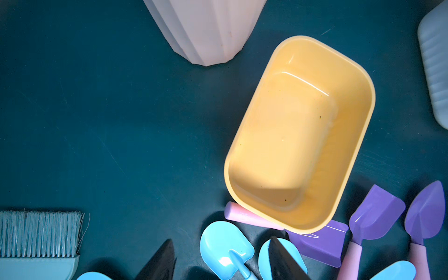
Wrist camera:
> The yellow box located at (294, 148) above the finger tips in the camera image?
Yes
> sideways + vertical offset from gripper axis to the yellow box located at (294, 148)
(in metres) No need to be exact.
0.13m right, 0.04m down
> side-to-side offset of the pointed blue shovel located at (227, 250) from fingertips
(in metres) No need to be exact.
0.01m right
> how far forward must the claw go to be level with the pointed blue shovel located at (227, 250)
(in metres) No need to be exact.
0.09m
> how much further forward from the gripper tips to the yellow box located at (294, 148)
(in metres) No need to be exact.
0.18m
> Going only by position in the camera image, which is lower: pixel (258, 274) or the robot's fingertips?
Pixel (258, 274)
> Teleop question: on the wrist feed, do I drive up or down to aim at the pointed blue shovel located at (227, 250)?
Down
